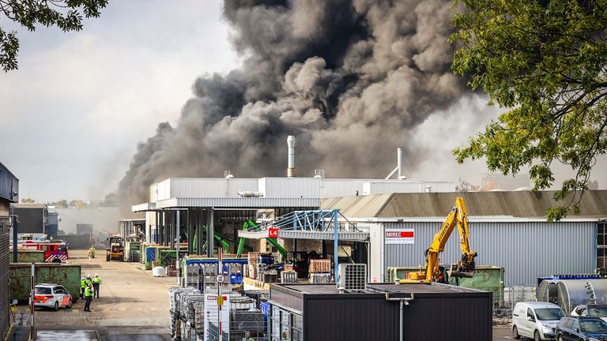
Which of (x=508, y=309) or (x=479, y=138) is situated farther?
(x=508, y=309)

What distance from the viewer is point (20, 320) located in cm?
3647

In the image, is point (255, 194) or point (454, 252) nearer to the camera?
point (454, 252)

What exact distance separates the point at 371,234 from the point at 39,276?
1901 cm

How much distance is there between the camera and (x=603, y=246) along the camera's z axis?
50.0 m

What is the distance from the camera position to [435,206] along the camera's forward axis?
48719 millimetres

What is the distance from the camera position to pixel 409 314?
803 inches

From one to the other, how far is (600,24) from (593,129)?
3.93 m

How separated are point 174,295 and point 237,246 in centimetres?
4461

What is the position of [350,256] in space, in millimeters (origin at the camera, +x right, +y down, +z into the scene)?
(2985, 5493, 53875)

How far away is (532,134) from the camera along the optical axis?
912 inches

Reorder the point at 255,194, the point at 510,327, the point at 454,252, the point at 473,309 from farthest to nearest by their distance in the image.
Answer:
1. the point at 255,194
2. the point at 454,252
3. the point at 510,327
4. the point at 473,309

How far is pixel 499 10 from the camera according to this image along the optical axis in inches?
920

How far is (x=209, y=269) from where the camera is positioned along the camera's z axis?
51.3 m

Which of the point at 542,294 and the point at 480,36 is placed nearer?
the point at 480,36

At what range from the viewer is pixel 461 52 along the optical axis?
927 inches

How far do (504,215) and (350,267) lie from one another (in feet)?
95.2

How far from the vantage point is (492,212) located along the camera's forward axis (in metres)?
48.7

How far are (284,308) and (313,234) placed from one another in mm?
28458

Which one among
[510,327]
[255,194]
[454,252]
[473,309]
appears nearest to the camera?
[473,309]

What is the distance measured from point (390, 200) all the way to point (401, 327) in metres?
28.6

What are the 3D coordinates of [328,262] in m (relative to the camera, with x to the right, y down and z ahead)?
(1.61, 5.94, 54.78)

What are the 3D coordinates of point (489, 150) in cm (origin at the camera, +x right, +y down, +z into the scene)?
(517, -56, 2359)
